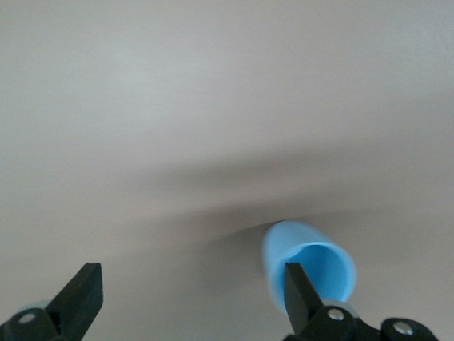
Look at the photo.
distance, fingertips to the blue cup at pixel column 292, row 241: 7 inches
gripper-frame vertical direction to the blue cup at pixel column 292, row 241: down
